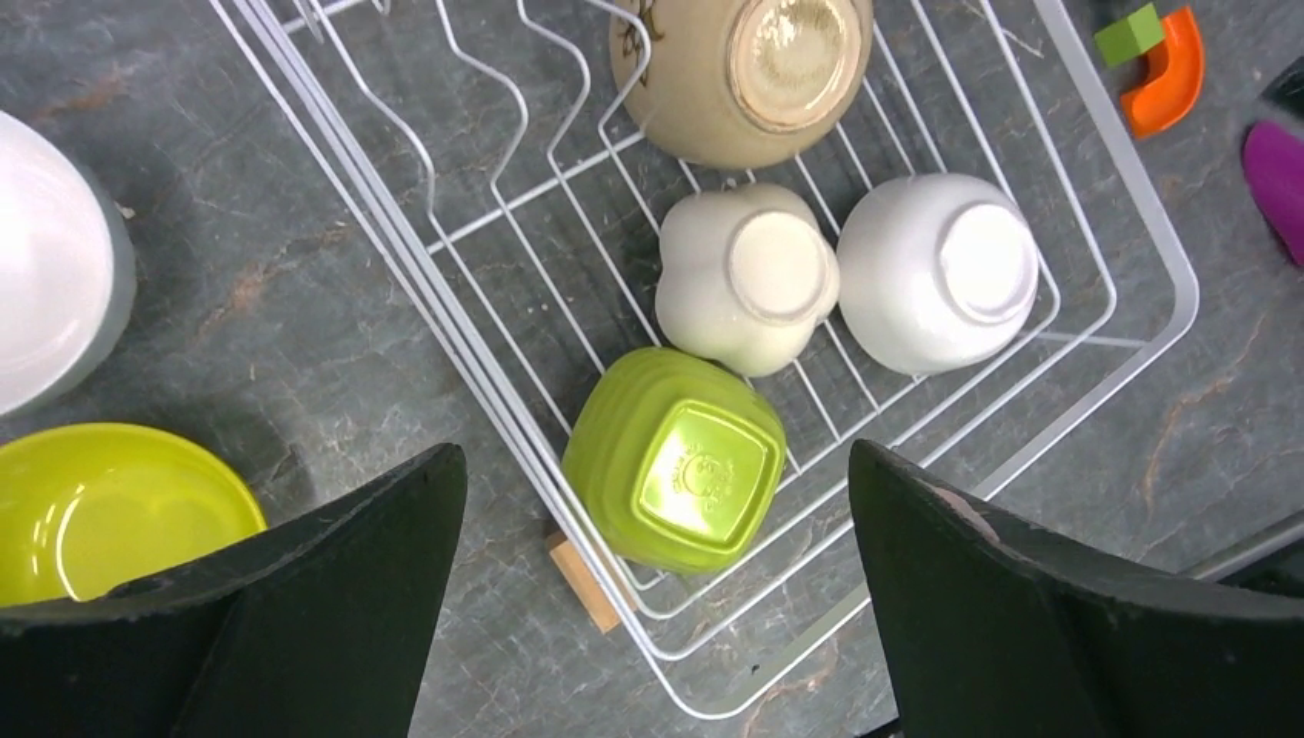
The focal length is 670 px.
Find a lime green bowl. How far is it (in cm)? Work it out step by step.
Pixel: (672, 460)
Edge pixels: (626, 557), (720, 369)
Apparent size = √((720 - 626)² + (557 - 369)²) = 210 px
Physical size ≈ 9.4 cm
Depth = focal length · physical size / apparent size = 670 · 9.4 / 210 = 30.0 cm
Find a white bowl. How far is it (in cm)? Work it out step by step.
Pixel: (935, 245)
Edge pixels: (935, 176), (941, 371)
Apparent size = √((941 - 935)² + (371 - 176)²) = 195 px
Physical size ≈ 9.8 cm
Depth = focal length · physical size / apparent size = 670 · 9.8 / 195 = 33.7 cm
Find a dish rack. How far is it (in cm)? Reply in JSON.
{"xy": [449, 99], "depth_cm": 32.4}
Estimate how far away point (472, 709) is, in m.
0.327
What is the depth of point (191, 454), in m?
0.254
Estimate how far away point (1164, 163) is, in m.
0.461
